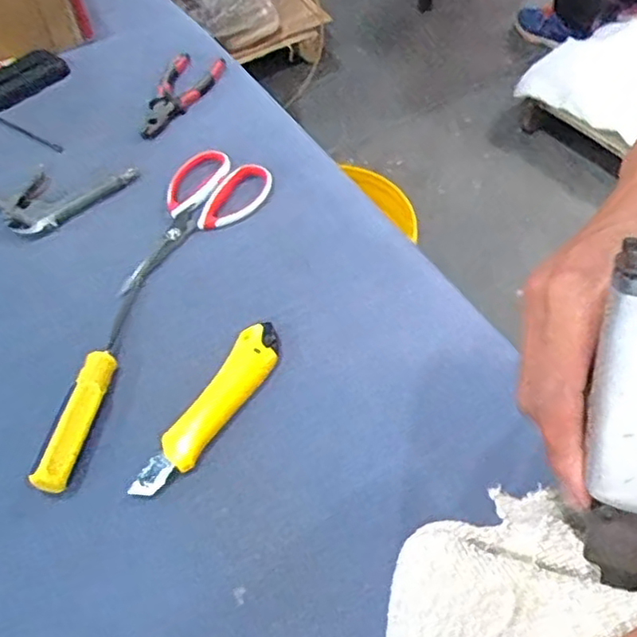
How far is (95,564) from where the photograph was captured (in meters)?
0.448

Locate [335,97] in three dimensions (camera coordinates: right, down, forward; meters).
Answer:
(0.053, -0.687, 1.993)

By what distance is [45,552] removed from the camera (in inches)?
18.00

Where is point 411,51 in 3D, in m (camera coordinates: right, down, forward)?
(0.309, -0.889, 2.133)

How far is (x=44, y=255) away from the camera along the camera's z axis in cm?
62.2

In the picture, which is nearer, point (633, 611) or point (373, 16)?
point (633, 611)

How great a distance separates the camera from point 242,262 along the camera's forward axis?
600 millimetres

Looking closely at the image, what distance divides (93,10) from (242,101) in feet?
1.415

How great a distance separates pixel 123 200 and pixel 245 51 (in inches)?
60.29

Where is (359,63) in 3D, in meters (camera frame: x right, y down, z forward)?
(0.132, -0.824, 2.069)

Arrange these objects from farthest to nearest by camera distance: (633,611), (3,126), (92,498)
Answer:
(3,126)
(92,498)
(633,611)

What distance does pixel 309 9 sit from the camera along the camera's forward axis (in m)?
2.140

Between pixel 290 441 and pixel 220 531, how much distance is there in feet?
0.276

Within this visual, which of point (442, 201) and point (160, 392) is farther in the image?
point (442, 201)

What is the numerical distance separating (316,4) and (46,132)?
5.605 ft

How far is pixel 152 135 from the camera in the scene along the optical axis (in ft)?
2.344

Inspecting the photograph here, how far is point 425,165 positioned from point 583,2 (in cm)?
63.9

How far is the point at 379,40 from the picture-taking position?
2106 mm

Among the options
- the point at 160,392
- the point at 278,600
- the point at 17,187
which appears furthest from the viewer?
the point at 17,187

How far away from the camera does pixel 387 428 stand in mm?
498

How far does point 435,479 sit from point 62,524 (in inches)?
10.73

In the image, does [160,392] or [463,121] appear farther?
[463,121]

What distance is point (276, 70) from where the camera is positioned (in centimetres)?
196.8
